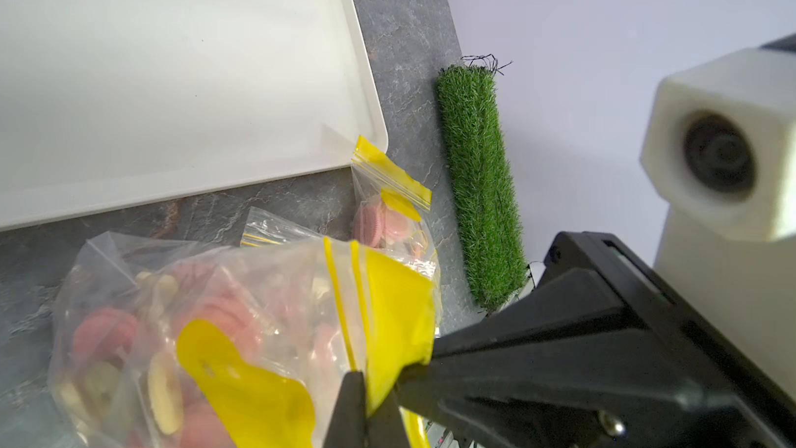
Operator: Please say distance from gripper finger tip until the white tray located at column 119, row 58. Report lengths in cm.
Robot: The white tray located at column 119, row 58 is 24.3 centimetres away.
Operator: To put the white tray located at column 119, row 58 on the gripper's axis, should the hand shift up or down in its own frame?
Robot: Shift up.
